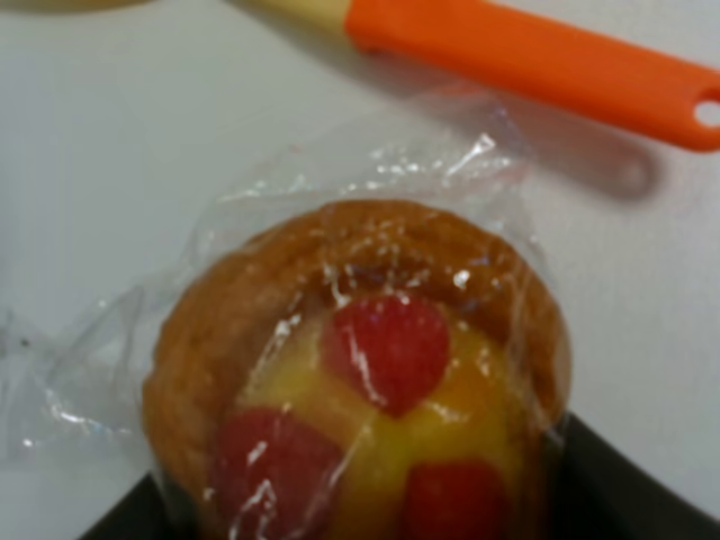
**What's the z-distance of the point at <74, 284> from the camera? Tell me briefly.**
Estimated at 140mm.

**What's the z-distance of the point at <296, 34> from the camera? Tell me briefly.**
Estimated at 137mm.

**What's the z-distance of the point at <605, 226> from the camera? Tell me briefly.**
Estimated at 119mm.

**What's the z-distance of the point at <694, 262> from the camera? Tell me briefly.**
Estimated at 116mm.

